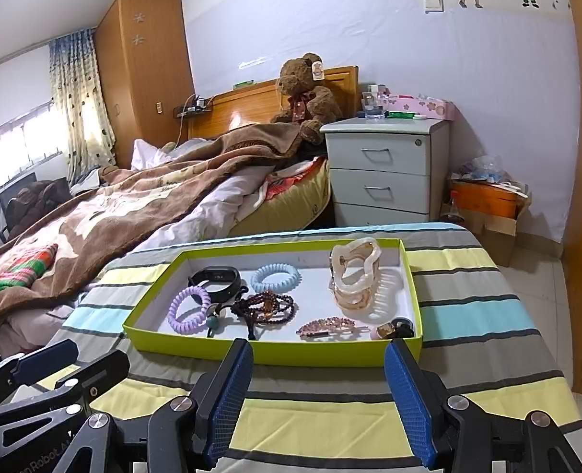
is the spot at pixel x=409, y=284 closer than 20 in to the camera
yes

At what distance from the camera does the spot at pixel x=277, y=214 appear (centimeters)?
I'd say 97.9 cm.

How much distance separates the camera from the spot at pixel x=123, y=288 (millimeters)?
The spot at pixel x=123, y=288 sits about 384 mm away.

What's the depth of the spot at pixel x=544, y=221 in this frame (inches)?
Close to 38.8 in.

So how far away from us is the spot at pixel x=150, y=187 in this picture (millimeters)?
It's 1296 mm away.

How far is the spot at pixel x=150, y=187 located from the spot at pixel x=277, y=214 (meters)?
Estimated: 0.728 m.

